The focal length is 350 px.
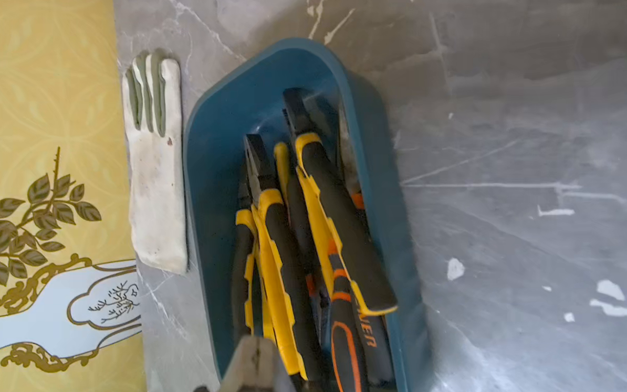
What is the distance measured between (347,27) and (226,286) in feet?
0.679

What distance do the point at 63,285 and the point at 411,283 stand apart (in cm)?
49.8

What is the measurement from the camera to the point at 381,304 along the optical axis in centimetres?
16.5

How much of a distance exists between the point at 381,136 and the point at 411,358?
4.56 inches

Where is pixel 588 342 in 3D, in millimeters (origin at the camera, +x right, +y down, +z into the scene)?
(131, 67, 200)

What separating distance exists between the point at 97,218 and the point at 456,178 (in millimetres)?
509

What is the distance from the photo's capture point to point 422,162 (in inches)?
9.40

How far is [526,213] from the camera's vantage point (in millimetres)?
210

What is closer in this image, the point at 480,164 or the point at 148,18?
the point at 480,164

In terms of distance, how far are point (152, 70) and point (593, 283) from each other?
0.418m

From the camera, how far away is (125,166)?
547 millimetres

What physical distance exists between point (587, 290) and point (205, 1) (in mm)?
364

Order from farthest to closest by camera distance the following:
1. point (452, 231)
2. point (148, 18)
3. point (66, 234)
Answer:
1. point (66, 234)
2. point (148, 18)
3. point (452, 231)

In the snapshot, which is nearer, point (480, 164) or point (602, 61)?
point (602, 61)

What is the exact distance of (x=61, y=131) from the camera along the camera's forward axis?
471mm

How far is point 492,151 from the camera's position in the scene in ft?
0.712

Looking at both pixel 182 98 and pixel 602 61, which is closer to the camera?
pixel 602 61

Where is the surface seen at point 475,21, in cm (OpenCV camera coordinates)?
(8.6, -8.9, 21.7)

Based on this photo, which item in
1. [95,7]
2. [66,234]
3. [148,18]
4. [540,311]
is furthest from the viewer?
[95,7]

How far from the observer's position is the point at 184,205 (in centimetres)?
39.9

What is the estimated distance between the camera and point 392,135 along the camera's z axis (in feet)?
0.815

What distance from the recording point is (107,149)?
52.4 cm

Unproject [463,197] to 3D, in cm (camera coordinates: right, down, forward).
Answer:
(8.4, 0.1, 22.7)
